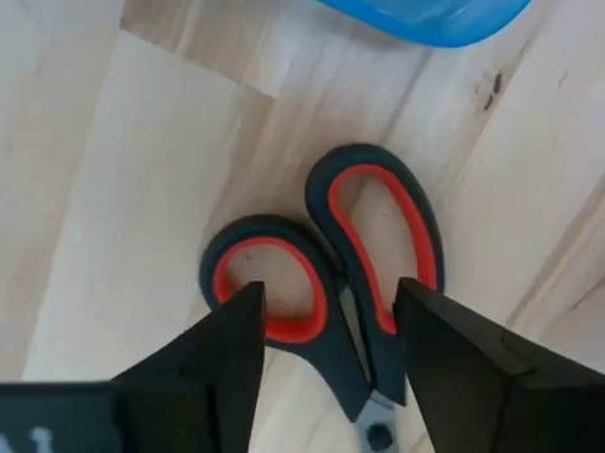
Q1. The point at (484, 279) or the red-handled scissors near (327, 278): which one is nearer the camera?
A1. The red-handled scissors near (327, 278)

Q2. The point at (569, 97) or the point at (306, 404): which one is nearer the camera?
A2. The point at (569, 97)

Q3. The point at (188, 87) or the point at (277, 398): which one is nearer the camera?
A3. The point at (188, 87)

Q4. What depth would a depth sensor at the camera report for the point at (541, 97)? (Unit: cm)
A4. 13.1 cm

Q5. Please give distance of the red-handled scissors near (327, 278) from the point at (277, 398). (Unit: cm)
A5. 6.2 cm

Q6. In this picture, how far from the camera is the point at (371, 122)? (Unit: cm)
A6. 12.5 cm

